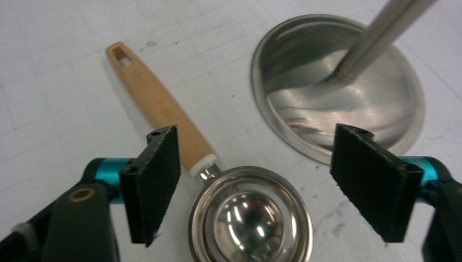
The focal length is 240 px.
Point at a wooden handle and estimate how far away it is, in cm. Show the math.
Location: (162, 111)
Edges: (144, 113), (169, 93)
Span in pixels = sqrt((169 - 144)^2 + (113 - 93)^2) = 32 px
True span ≈ 2.1 cm
Distance = focal length * true span / span in pixels = 240 * 2.1 / 32 = 15.8 cm
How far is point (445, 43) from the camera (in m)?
0.223
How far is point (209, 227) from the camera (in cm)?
14.1
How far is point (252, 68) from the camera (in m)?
0.195
